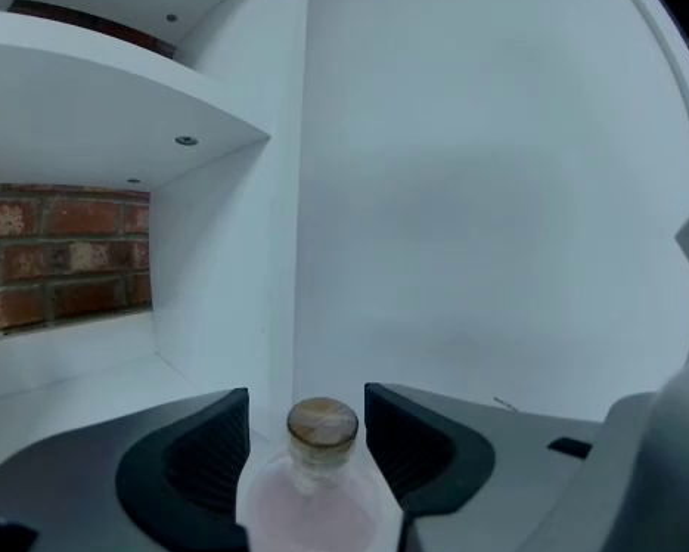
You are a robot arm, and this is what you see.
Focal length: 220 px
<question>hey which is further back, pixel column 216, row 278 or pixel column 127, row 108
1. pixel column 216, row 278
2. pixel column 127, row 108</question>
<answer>1</answer>
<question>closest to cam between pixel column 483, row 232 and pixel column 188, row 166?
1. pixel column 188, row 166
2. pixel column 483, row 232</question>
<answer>1</answer>
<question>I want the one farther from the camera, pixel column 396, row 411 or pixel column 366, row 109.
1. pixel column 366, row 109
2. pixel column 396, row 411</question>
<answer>1</answer>
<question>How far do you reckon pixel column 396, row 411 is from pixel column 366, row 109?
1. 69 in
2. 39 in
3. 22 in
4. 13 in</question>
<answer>3</answer>
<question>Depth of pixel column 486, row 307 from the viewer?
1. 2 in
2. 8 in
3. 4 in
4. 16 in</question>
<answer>4</answer>
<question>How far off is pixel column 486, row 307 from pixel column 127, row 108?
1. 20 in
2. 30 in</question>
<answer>1</answer>
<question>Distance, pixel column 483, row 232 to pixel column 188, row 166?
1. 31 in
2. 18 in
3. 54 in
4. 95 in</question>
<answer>2</answer>
